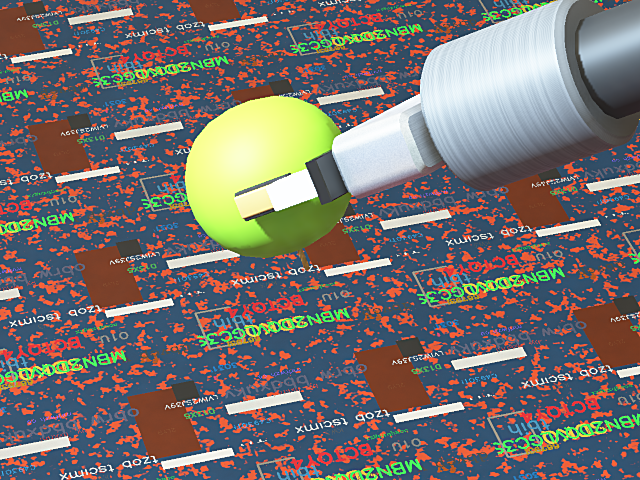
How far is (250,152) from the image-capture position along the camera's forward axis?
1.224 m

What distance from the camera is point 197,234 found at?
287.3cm

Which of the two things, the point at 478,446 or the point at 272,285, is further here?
the point at 272,285

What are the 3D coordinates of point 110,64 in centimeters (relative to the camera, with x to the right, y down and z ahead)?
(-23.3, -19.5, 310.9)

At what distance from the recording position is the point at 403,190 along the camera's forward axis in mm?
2933

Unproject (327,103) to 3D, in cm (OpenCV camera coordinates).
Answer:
(0.8, -14.9, 305.4)

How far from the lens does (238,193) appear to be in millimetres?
1217

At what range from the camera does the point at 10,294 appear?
9.175 feet

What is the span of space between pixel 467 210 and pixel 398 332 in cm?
21.0

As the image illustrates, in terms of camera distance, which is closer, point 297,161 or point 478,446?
point 297,161

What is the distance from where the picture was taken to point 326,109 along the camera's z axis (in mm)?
3045

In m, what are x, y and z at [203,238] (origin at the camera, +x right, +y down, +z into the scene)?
(-0.120, -0.002, 2.868)

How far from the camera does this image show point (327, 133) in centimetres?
123.9

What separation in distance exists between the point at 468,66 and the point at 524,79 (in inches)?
1.16

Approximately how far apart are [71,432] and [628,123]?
1532 mm

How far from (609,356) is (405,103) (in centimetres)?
153.2

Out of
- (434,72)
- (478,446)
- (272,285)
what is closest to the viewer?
(434,72)

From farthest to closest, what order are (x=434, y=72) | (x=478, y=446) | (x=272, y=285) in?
(x=272, y=285), (x=478, y=446), (x=434, y=72)

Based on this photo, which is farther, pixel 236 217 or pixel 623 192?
pixel 623 192

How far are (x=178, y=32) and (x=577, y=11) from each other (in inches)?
79.59

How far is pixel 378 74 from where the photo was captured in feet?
10.161

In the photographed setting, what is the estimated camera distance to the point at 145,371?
2707mm

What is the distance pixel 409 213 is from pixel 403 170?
5.683 feet
